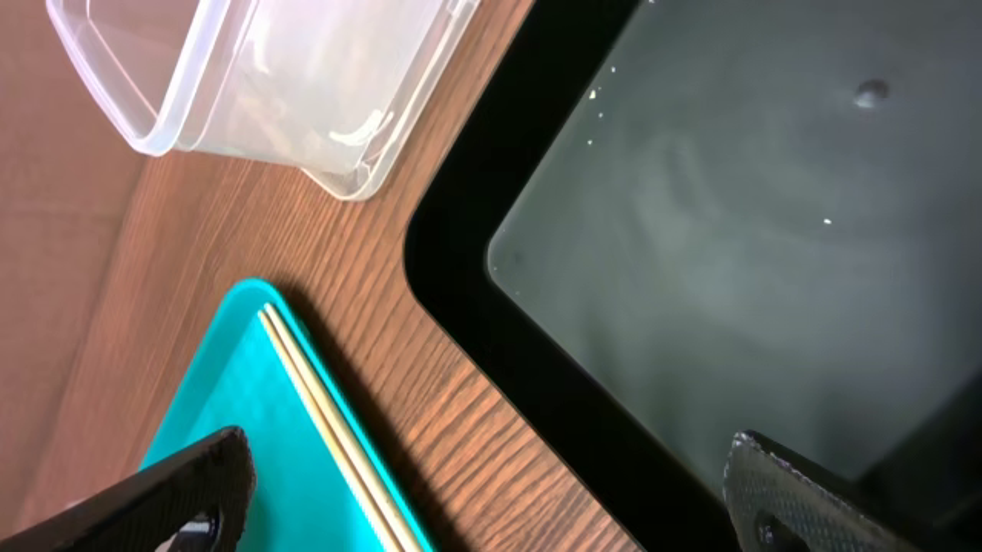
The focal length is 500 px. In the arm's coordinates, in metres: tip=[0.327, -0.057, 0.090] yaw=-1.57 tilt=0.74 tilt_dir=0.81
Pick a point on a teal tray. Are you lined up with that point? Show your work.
Teal tray: at (237, 391)
Going straight down, the gripper lands at: (642, 384)
Gap right in the image ≈ -0.268 m
Gap up in the image ≈ -0.031 m
Image right, in the arm's axes = (cos(yaw), sin(yaw)) = (cos(-1.57), sin(-1.57)) = (0.001, -1.000)
Image up, in the arm's axes = (-sin(yaw), cos(yaw)) = (1.000, 0.001)
Move = gap right × image right + gap up × image up = -0.268 × (0.001, -1.000) + (-0.031) × (1.000, 0.001) = (-0.031, 0.268) m
Target = tip + move = (0.327, -0.057) + (-0.031, 0.268) = (0.296, 0.211) m
Distance to move = √((-0.031)² + 0.268²) = 0.270 m
Lined up (within 0.02 m)? 0.270 ≥ 0.02, so no
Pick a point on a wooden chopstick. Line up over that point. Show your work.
Wooden chopstick: at (346, 465)
Going straight down, the gripper lands at: (642, 384)
Gap right in the image ≈ -0.148 m
Gap up in the image ≈ -0.054 m
Image right, in the arm's axes = (cos(yaw), sin(yaw)) = (cos(-1.57), sin(-1.57)) = (0.001, -1.000)
Image up, in the arm's axes = (-sin(yaw), cos(yaw)) = (1.000, 0.001)
Move = gap right × image right + gap up × image up = -0.148 × (0.001, -1.000) + (-0.054) × (1.000, 0.001) = (-0.054, 0.148) m
Target = tip + move = (0.327, -0.057) + (-0.054, 0.148) = (0.273, 0.091) m
Distance to move = √((-0.054)² + 0.148²) = 0.158 m
Already lined up (within 0.02 m)? 0.158 ≥ 0.02, so no
